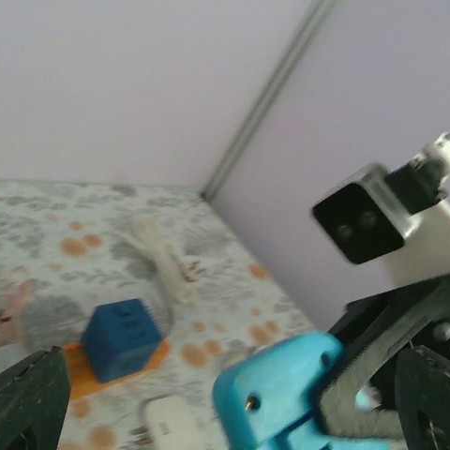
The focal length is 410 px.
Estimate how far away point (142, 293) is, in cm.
60.5
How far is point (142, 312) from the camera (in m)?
0.444
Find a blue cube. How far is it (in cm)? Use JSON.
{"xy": [120, 339], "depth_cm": 40.5}
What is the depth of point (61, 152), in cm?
67.6
